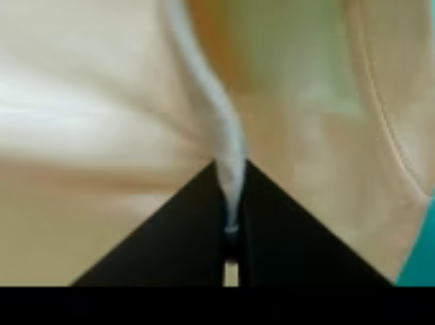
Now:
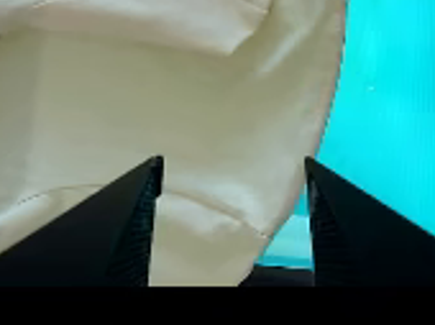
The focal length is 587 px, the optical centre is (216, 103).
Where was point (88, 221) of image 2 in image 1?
on the gripper
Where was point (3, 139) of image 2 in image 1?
out of view
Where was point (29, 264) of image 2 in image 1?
on the gripper
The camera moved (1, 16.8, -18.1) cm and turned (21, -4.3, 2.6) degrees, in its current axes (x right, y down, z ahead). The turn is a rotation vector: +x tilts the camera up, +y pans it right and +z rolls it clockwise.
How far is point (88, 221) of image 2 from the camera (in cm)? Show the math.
Same point in image 1: it moves with the camera, so can't triangulate
Depth by eye ≈ 12.1 cm
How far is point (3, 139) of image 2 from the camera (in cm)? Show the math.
Same point in image 1: out of view, so can't triangulate
Depth by eye ≈ 47.4 cm
